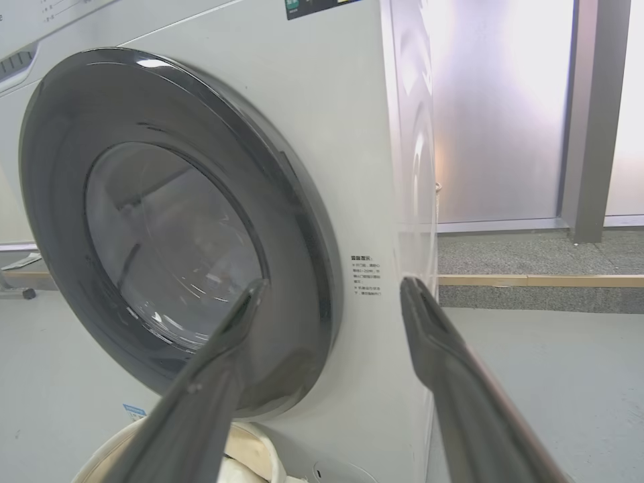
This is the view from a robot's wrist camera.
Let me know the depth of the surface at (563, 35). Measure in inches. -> 37.3 in.
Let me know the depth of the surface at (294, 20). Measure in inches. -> 11.4 in.
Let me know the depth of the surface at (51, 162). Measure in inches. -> 17.5 in.
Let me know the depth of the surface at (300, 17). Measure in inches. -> 11.3 in.
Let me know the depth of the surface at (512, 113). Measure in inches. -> 42.4 in.
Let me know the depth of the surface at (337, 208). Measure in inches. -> 13.5 in.
